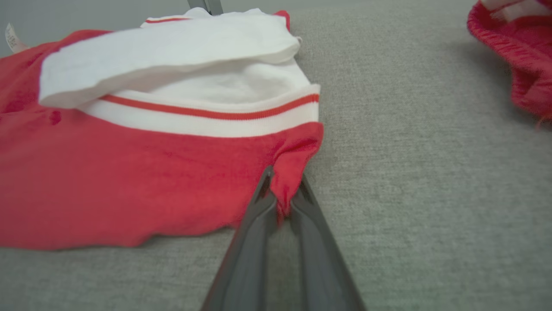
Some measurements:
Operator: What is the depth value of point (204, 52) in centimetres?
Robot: About 10.4 cm.
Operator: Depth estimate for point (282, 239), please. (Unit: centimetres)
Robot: About 8.6 cm.
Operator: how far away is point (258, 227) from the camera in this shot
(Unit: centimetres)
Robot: About 7.0 cm.
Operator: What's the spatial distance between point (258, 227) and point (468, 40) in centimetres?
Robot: About 20.9 cm.
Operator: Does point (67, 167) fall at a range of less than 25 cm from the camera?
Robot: Yes.
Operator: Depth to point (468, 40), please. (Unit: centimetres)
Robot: About 15.5 cm.
